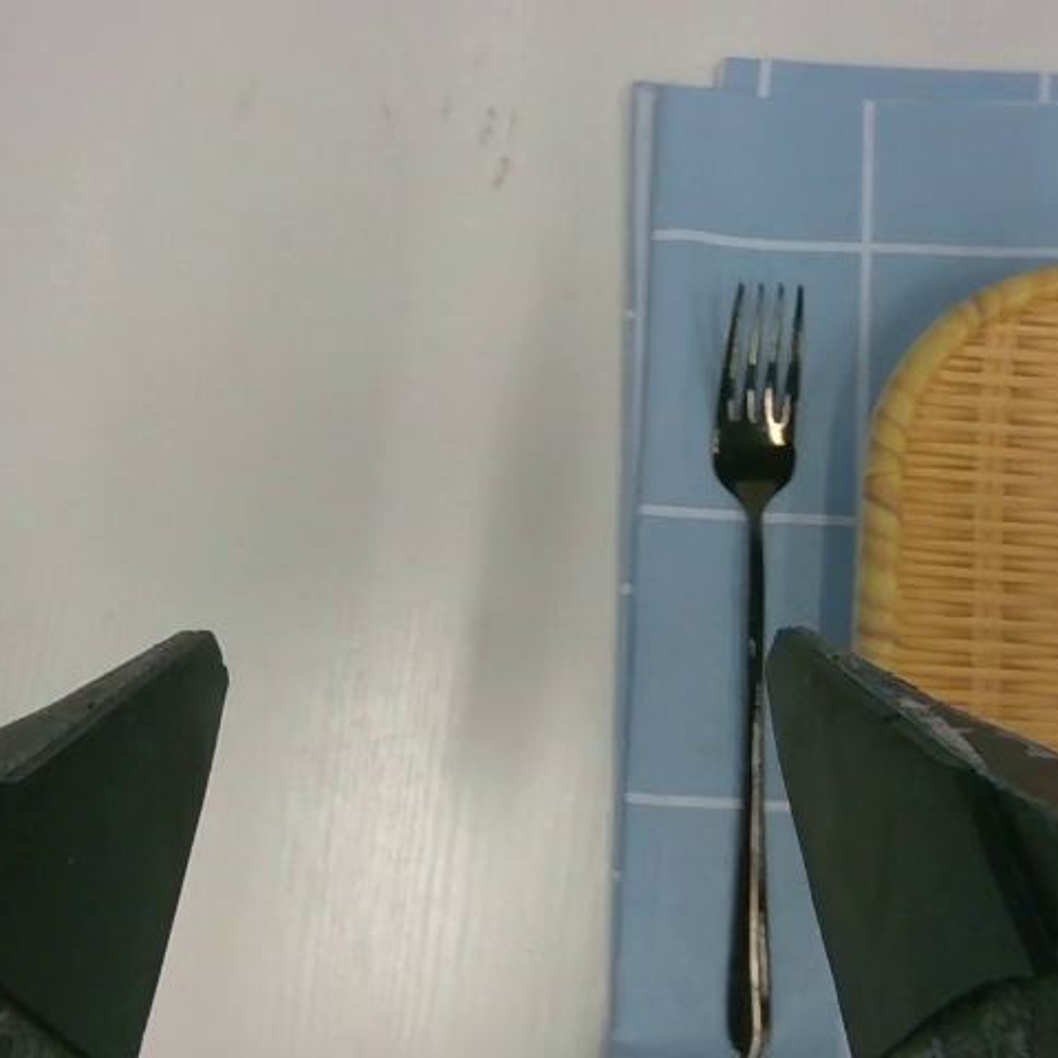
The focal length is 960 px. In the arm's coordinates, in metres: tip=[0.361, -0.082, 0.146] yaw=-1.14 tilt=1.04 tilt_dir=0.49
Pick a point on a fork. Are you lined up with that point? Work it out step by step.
Fork: pixel (754, 419)
Where the gripper would land if lowered straight down: (545, 665)
Error right in the image ≈ 0.062 m
Error up in the image ≈ 0.070 m
Image right, in the arm's axes = (cos(yaw), sin(yaw)) = (cos(-1.14), sin(-1.14)) = (0.418, -0.909)
Image up, in the arm's axes = (-sin(yaw), cos(yaw)) = (0.909, 0.418)
Move = error right × image right + error up × image up = 0.062 × (0.418, -0.909) + 0.070 × (0.909, 0.418) = (0.090, -0.027) m
Goal = tip + move = (0.361, -0.082) + (0.090, -0.027) = (0.451, -0.109) m
Distance to move = √(0.090² + (-0.027)²) = 0.094 m
Lined up (within 0.02 m)? 0.094 ≥ 0.02, so no
